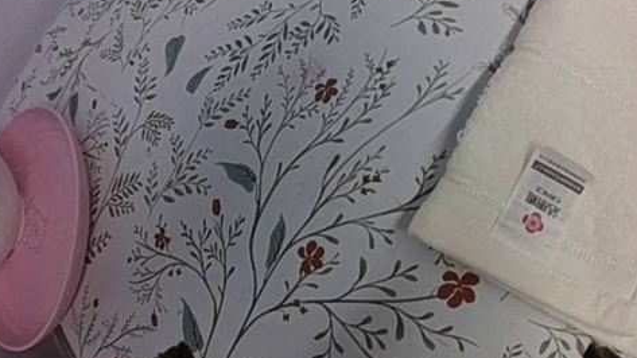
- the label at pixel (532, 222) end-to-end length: 1.9 inches.
